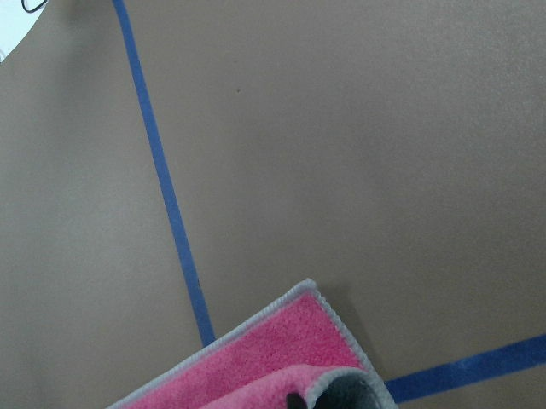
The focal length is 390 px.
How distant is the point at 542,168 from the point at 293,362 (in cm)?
14.5

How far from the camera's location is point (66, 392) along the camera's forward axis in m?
0.29

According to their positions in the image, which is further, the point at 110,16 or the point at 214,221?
the point at 110,16

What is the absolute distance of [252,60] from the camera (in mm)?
250

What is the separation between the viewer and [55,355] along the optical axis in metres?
0.30

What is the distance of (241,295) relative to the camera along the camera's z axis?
0.23 meters

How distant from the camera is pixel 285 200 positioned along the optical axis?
222 millimetres

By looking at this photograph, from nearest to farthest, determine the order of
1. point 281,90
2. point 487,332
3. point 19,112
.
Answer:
point 487,332 < point 281,90 < point 19,112

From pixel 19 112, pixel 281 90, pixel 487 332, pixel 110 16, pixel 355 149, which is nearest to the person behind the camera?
pixel 487 332

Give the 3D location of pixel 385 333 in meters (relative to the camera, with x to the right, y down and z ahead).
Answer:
(0.052, 0.061, 0.184)

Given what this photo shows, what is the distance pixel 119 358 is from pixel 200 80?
0.646 feet

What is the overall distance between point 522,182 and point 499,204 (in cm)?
1.2

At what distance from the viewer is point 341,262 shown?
0.20 m

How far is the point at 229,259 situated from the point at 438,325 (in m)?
0.12

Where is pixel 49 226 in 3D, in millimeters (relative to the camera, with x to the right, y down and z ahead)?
(-188, 19, 330)

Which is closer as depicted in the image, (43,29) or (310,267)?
(310,267)

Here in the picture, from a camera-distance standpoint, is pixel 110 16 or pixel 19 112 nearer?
pixel 110 16

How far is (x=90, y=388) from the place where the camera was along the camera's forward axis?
0.28 m

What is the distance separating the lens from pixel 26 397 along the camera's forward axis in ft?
1.01

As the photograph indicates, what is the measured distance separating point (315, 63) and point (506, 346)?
0.17m

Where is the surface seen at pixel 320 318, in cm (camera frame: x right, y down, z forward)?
(2.4, 5.8, 19.9)

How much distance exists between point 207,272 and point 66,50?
26.4 centimetres

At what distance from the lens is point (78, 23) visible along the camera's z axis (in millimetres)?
357
